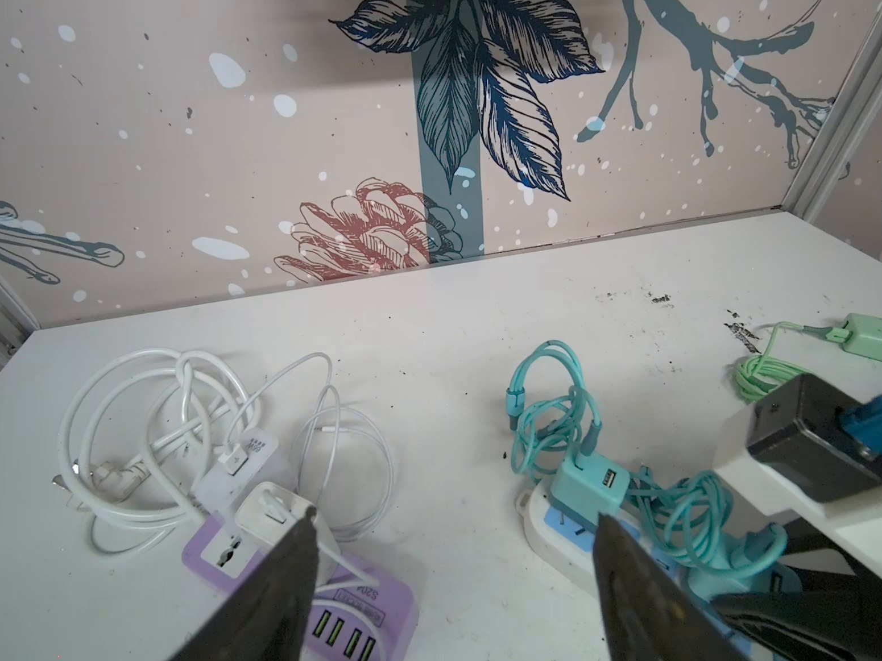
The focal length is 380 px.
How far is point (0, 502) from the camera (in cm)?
31.7
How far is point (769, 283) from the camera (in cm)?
49.9
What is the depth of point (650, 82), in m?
0.52
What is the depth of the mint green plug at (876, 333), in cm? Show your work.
Real size ≈ 4.2 cm
Edge pixels: (871, 358), (880, 318)
Apparent size = √((880 − 871)² + (358 − 318)²) = 41 px
Distance = focal length × real size / apparent size = 380 × 4.2 / 41 = 38.9 cm
